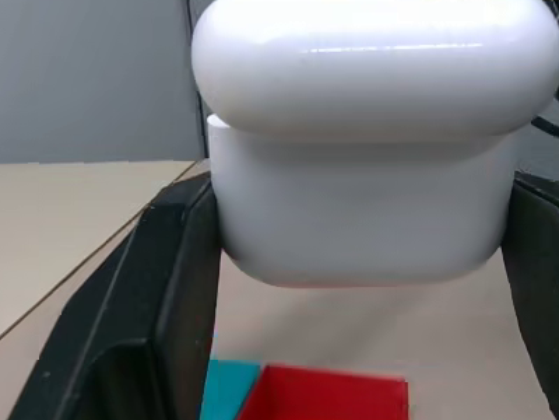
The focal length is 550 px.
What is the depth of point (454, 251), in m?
0.087
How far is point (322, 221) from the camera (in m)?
0.087
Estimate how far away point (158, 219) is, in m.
0.078
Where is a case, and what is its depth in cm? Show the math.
Pixel: (378, 137)
Endpoints: (208, 135), (513, 135)
Size in the image = 513 - 208 = 305 px
Physical size ~ 4.5 cm
Distance = focal length * physical size / size in the image = 550 * 4.5 / 305 = 8.1 cm
